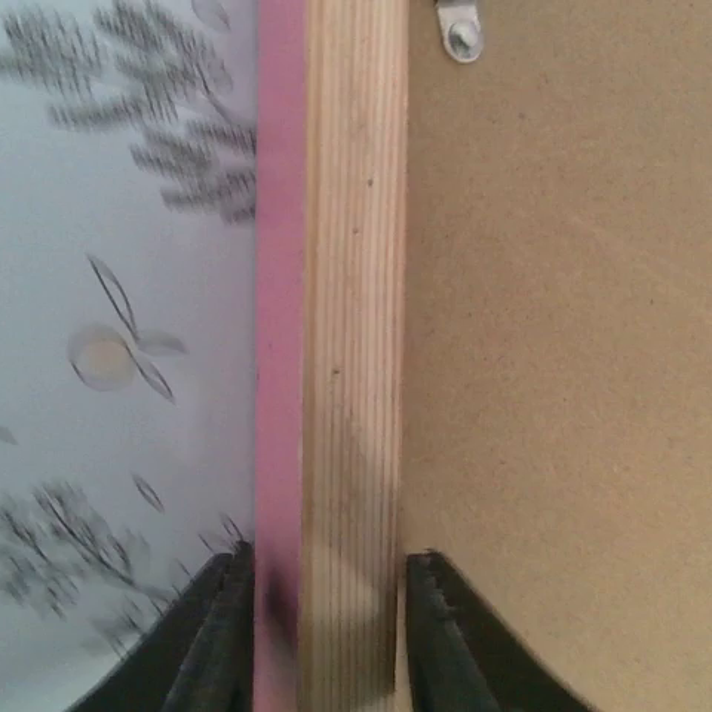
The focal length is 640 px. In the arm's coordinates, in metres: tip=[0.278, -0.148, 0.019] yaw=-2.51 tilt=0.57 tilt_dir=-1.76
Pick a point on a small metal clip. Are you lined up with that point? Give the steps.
Small metal clip: at (456, 36)
Where the gripper would land: (329, 586)
Error right in the picture: about 0.027 m
Error up in the picture: about 0.087 m
Picture right, in the arm's axes = (cos(yaw), sin(yaw)) = (cos(-2.51), sin(-2.51)) = (-0.807, -0.590)
Picture up, in the arm's axes = (-sin(yaw), cos(yaw)) = (0.590, -0.807)
Move = error right * picture right + error up * picture up = 0.027 * (-0.807, -0.590) + 0.087 * (0.590, -0.807) = (0.030, -0.086) m
New position = tip + move = (0.278, -0.148) + (0.030, -0.086) = (0.308, -0.234) m
Length of the move = sqrt(0.030^2 + (-0.086)^2) = 0.091 m
Lined up (within 0.02 m)? 0.091 >= 0.02, so no
